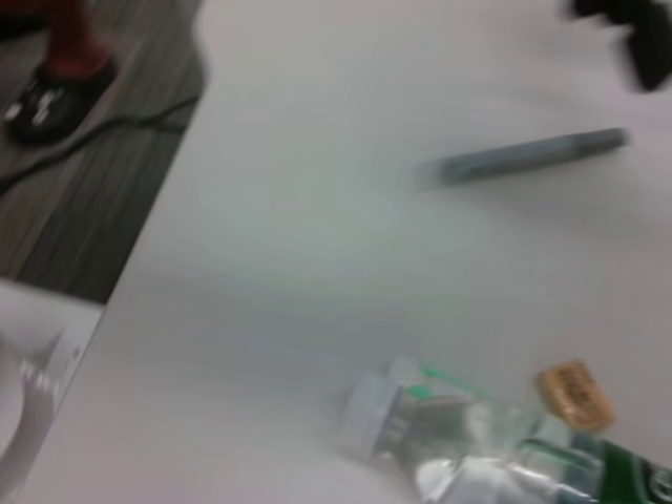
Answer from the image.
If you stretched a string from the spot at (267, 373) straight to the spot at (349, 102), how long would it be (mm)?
179
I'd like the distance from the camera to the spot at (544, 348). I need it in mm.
321
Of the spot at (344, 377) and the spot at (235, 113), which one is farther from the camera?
spot at (235, 113)
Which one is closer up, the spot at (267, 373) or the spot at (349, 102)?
spot at (267, 373)
